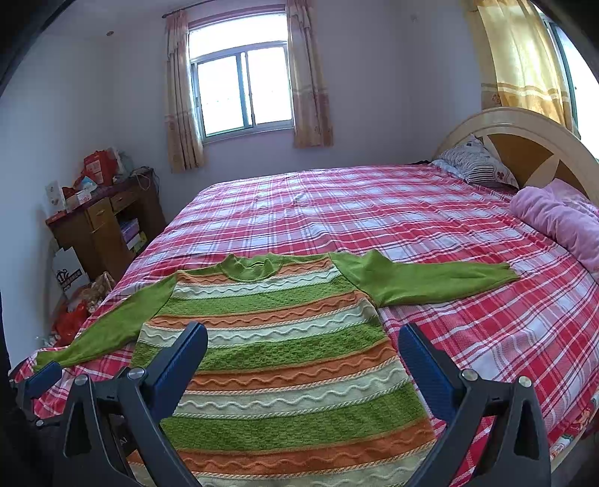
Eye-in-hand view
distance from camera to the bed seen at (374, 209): 71.7 centimetres
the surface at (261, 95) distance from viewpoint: 176.6 centimetres
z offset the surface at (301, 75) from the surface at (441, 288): 120.8 centimetres
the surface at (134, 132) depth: 164.5 centimetres
